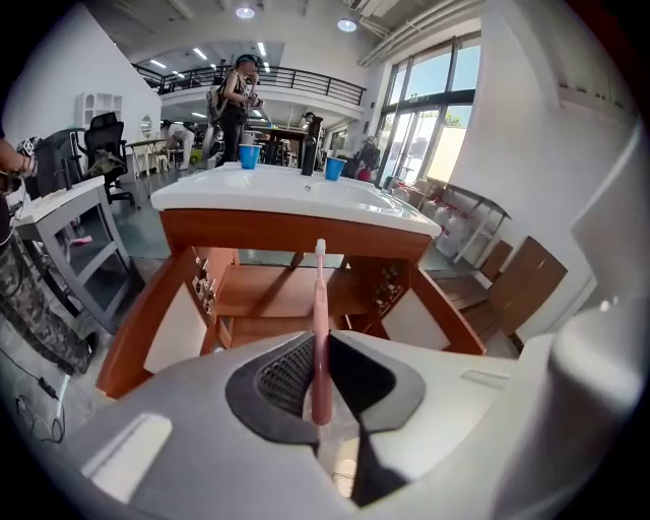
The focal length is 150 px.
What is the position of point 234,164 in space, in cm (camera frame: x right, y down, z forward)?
(-30.6, -33.2, 44.9)

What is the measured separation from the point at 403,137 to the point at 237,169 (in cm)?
450.9

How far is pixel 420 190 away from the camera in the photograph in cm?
206.9

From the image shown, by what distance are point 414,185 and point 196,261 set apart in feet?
9.843

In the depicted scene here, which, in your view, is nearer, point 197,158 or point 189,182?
point 189,182

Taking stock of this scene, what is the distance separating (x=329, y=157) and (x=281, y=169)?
0.572ft

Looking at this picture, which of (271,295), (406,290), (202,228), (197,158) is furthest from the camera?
(197,158)

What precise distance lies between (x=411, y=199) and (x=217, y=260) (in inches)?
92.92

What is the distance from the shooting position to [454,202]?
160.9 centimetres

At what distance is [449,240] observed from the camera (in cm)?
146.4

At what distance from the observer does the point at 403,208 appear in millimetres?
387

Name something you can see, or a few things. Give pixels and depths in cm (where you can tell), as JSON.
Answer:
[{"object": "pink toothbrush", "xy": [319, 326]}, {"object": "wooden stand", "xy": [296, 233], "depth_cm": 26.3}, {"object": "sink tabletop", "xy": [296, 198], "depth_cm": 23.3}]

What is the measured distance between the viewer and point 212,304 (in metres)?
0.357

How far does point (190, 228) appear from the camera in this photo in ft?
0.695

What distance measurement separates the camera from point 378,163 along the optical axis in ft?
12.666

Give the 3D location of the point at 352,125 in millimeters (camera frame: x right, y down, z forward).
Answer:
(1210, -5065, 4713)

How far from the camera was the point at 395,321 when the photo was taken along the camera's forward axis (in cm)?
40.9
